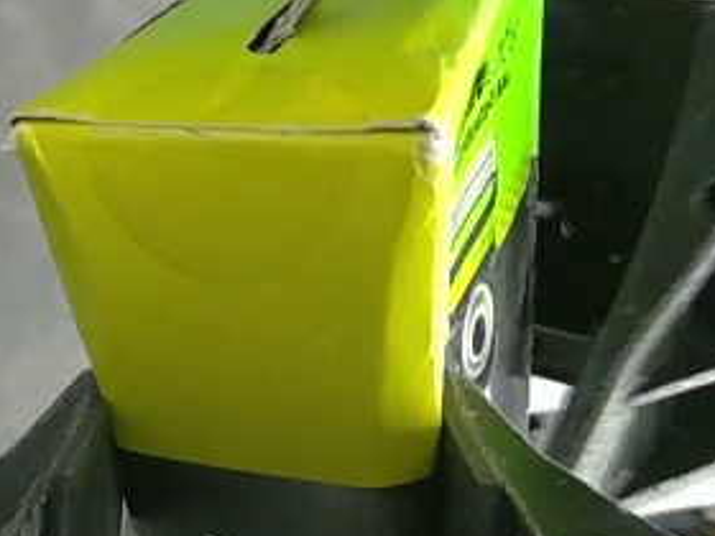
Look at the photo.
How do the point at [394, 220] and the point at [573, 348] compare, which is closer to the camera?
the point at [394, 220]
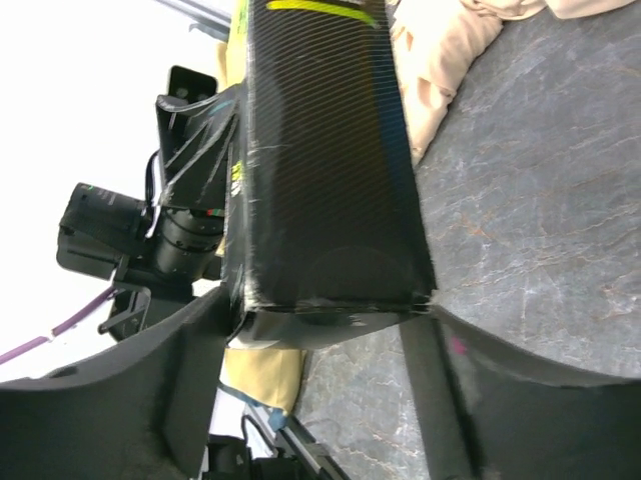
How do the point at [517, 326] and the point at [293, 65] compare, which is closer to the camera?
the point at [293, 65]
